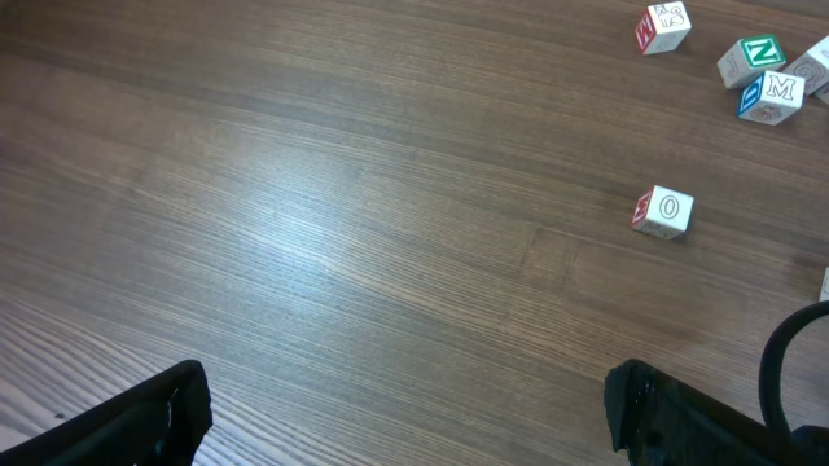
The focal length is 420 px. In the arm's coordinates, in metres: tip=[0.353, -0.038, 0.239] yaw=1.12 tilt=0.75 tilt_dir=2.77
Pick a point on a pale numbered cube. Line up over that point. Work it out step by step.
Pale numbered cube: pixel (772, 95)
Where the gripper would land: (436, 368)
Error right in the picture: about 0.278 m
Error up in the picture: about 0.215 m
Picture right, in the arm's axes = (cos(yaw), sin(yaw)) = (cos(1.12), sin(1.12)) = (0.436, 0.900)
Picture up, in the arm's axes = (-sin(yaw), cos(yaw)) = (-0.900, 0.436)
Move = error right * picture right + error up * picture up = 0.278 * (0.436, 0.900) + 0.215 * (-0.900, 0.436) = (-0.072, 0.344) m
New position = tip + move = (0.353, -0.038) + (-0.072, 0.344) = (0.281, 0.306) m
Distance to move = sqrt((-0.072)^2 + 0.344^2) = 0.351 m
Lined up already (within 0.02 m)? 0.351 >= 0.02, so no
